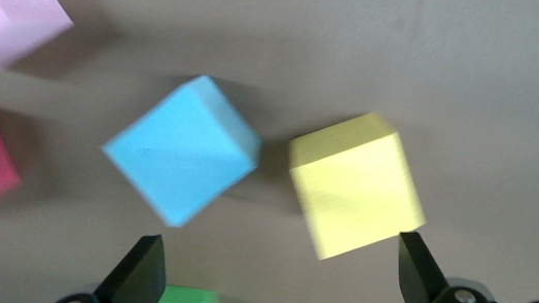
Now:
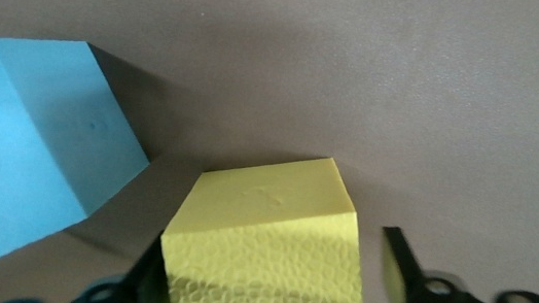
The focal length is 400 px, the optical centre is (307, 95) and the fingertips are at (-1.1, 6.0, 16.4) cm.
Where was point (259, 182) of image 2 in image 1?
[332, 135]
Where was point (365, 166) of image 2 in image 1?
[394, 112]
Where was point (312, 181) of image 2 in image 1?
[363, 128]
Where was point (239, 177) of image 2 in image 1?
[319, 135]
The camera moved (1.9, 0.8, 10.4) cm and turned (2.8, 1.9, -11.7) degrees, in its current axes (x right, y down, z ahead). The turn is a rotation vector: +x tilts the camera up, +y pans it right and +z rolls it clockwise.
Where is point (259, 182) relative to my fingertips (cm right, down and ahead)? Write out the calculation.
Match in image 1: (332, 135)
Lens distortion: small
With the camera's turn undone = (332, 135) rotated by (-2.8, -1.9, 11.7) degrees = (308, 158)
Shift in x = 308 - 259 = 49 px
Pixels from centre = 308 - 307 = 1 px
Depth = (focal length · move right - pixels from centre · move ahead) / shift = (400 · 1.9 - 1 · 10.4) / 49 = (760 - 10.4) / 49 = 749.6 / 49 = 15.3 cm
Right of the camera = (x - centre x) · depth / focal length = (259 - 307) · 15.3 / 400 = -1.8 cm
Down from the camera = (y - centre y) · depth / focal length = (182 - 95) · 15.3 / 400 = 3.3 cm
From the fingertips = (right, down, depth) - fingertips = (-1.8, 3.3, 15.3) - (-1.1, 6.0, 16.4) = (-0.7, -2.7, -1.1) cm
Between the fingers? no
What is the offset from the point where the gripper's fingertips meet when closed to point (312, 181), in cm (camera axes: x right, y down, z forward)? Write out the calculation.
Match in image 1: (363, 128)
Lens distortion: small, but the parallax is too slight for a reliable depth
Depth by eye ≈ 15.3 cm
Right of the camera = (x - centre x) · depth / focal length = (312 - 307) · 15.3 / 400 = 0.2 cm
Down from the camera = (y - centre y) · depth / focal length = (181 - 95) · 15.3 / 400 = 3.3 cm
From the fingertips = (right, down, depth) - fingertips = (0.2, 3.3, 15.3) - (-1.1, 6.0, 16.4) = (1.3, -2.7, -1.1) cm
Between the fingers? no
